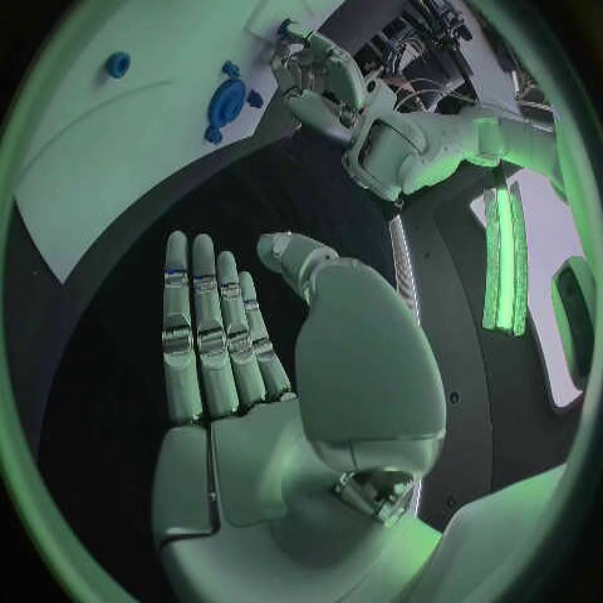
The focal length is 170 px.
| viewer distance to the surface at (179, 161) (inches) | 6.4 |
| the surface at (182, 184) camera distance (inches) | 7.6 |
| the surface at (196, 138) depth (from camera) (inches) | 6.4 |
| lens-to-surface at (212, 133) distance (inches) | 6.8 |
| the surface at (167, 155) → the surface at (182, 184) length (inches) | 2.4 |
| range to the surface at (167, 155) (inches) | 5.3 |
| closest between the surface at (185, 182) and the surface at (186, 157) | surface at (186, 157) |
